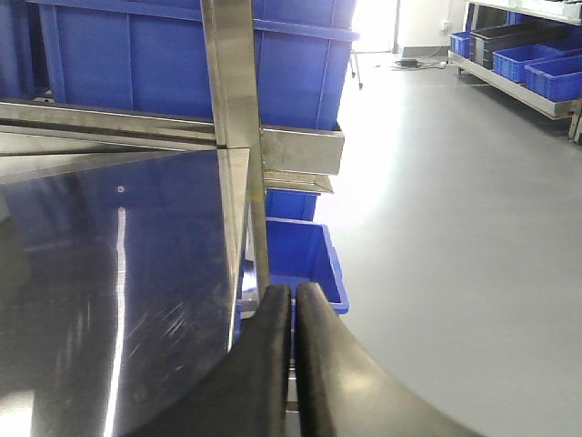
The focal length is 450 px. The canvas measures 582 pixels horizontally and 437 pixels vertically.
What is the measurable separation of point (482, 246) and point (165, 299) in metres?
1.71

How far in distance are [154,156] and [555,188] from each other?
7.299ft

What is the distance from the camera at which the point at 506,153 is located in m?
2.67

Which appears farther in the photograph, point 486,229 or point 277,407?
point 486,229

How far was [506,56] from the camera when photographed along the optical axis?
3377 mm

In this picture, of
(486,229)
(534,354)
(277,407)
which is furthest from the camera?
(486,229)

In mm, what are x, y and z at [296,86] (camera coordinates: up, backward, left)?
(186, -711, -11)

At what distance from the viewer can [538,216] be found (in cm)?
202.1

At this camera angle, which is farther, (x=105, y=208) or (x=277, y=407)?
(x=105, y=208)

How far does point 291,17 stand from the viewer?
661 millimetres

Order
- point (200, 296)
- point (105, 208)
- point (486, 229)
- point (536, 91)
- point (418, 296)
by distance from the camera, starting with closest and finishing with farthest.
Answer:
1. point (200, 296)
2. point (105, 208)
3. point (418, 296)
4. point (486, 229)
5. point (536, 91)

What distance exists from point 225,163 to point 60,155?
0.24 m

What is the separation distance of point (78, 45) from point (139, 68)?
0.09 m

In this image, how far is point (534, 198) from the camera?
216.1 centimetres

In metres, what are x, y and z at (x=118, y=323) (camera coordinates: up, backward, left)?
(-0.087, -0.329, 0.124)

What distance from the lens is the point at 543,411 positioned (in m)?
1.14

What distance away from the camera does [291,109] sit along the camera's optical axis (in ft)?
2.39

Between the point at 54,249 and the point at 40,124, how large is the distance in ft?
1.08

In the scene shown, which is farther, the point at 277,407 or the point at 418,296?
the point at 418,296

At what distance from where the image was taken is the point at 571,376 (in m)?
1.24

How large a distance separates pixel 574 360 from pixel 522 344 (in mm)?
135

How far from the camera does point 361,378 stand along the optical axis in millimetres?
74

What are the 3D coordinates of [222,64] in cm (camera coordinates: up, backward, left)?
(18.4, -59.5, 8.8)
